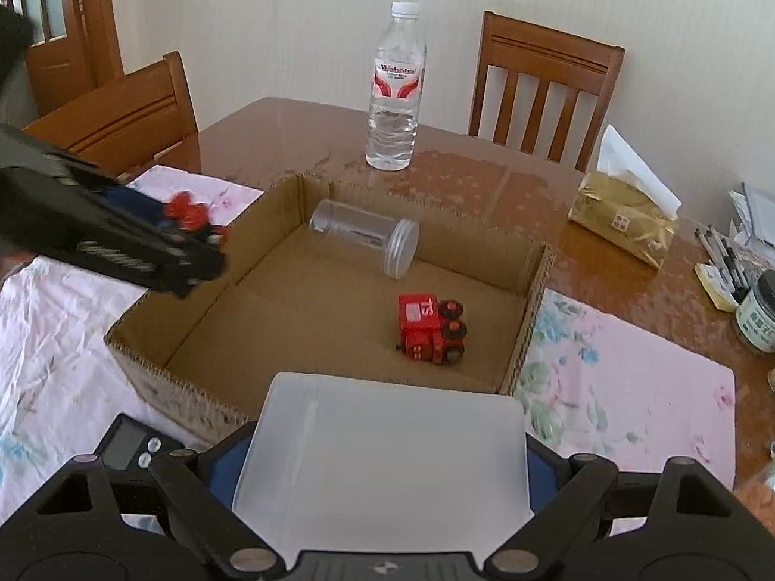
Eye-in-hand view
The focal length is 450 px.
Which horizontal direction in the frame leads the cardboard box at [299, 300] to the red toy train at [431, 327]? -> Right
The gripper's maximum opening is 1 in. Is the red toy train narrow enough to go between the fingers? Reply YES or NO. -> NO
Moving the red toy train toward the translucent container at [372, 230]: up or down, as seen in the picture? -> Up
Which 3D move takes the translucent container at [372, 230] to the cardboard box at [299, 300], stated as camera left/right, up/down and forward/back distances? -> Left: 2.4 in / down: 2.3 in / back: 0.1 in
